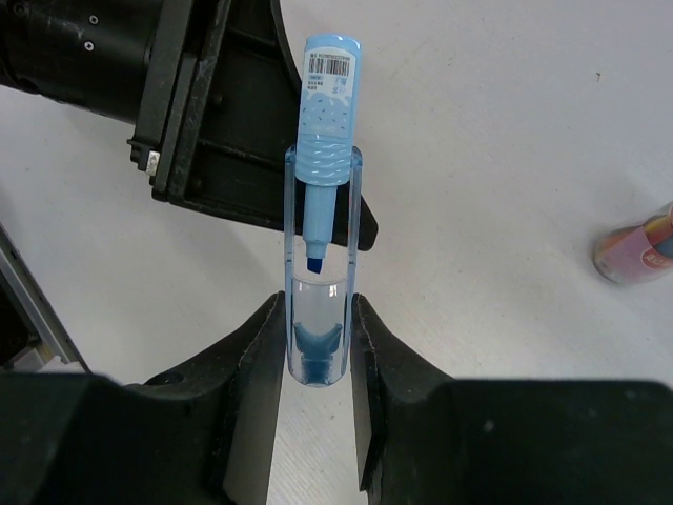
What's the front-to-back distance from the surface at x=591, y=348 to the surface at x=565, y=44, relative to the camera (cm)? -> 7.7 cm.
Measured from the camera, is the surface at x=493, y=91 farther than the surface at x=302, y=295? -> Yes.
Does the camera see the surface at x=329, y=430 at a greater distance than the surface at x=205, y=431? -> Yes.
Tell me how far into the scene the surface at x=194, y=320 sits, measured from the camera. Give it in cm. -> 34.8 cm.
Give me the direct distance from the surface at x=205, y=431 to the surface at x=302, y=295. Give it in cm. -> 8.5 cm.
